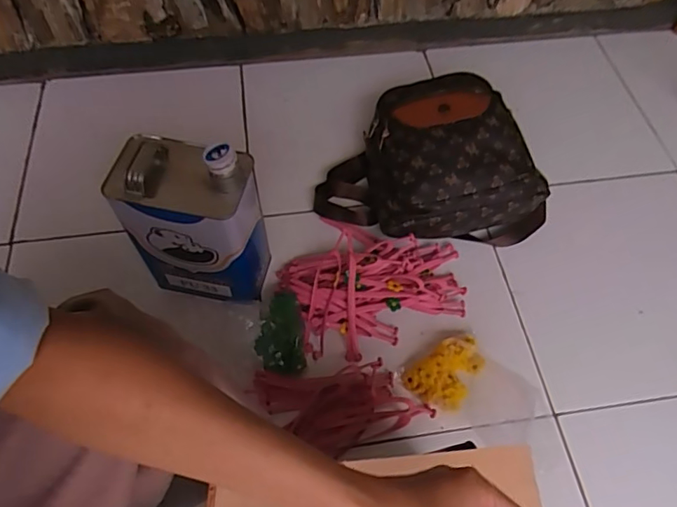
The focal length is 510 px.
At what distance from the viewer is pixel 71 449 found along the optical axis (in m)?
0.324

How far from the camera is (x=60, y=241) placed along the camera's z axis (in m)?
0.819

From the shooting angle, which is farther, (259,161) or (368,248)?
(259,161)

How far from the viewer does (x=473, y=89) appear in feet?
2.633

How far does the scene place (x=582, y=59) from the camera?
3.499 feet

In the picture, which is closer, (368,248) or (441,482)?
(441,482)

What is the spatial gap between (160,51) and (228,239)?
557mm

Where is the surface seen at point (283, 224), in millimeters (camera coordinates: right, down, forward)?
(-92, -49, 847)

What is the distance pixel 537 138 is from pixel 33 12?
99.2cm

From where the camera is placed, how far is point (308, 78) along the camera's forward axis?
1066 mm

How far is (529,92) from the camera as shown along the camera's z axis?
1079 millimetres

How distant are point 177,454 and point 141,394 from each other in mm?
42

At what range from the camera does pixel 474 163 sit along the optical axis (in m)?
0.743

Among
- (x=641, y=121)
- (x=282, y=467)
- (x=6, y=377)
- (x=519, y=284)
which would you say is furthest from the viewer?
(x=641, y=121)

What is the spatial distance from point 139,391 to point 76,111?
0.942 m

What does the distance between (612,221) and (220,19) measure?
79.7cm

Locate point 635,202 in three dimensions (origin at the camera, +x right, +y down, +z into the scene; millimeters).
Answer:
(524, -91, 895)

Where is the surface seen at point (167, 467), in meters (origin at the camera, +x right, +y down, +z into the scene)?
(-0.097, 0.122, 0.290)

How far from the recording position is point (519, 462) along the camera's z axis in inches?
17.10

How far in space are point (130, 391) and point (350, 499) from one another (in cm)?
13.2

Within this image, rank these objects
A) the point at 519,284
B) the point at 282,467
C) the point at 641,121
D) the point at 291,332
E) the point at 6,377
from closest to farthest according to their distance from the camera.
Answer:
1. the point at 6,377
2. the point at 282,467
3. the point at 291,332
4. the point at 519,284
5. the point at 641,121

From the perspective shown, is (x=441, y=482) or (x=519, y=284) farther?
(x=519, y=284)

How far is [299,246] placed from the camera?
81.9 cm
